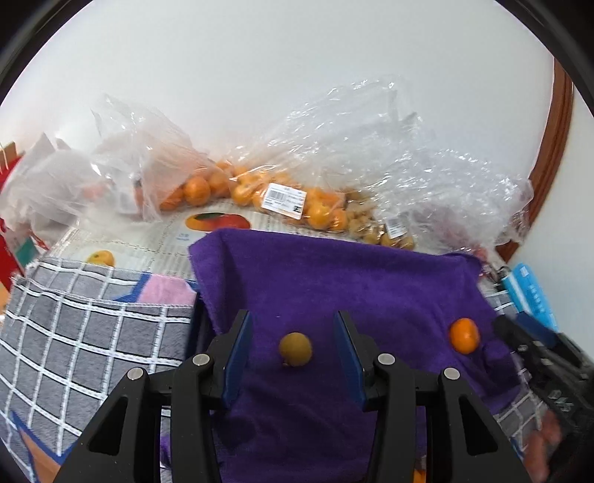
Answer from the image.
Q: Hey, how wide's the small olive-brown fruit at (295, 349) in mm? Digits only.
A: 24
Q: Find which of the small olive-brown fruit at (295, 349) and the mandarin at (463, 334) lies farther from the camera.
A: mandarin
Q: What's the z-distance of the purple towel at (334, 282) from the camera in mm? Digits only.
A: 233
